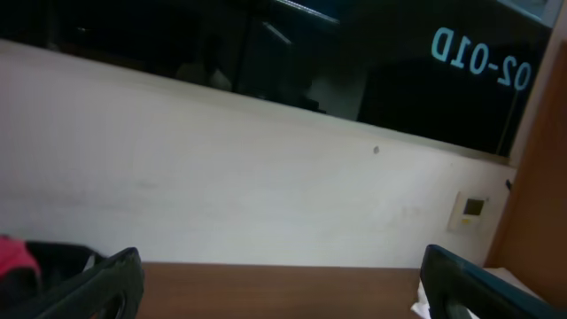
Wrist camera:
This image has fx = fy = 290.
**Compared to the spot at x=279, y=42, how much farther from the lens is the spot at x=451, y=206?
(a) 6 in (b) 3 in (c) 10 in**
c

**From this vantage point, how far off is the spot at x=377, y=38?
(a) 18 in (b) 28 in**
b

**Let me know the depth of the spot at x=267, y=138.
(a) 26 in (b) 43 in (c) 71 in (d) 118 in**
a

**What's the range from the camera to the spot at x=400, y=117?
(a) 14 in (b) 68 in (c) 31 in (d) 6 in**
c

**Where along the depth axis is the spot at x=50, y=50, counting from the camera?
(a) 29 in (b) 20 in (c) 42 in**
b

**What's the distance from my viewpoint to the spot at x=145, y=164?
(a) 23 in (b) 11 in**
a

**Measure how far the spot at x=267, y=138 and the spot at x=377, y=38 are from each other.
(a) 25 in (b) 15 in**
b

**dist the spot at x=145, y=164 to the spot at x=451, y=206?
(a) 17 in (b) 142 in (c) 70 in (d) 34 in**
d

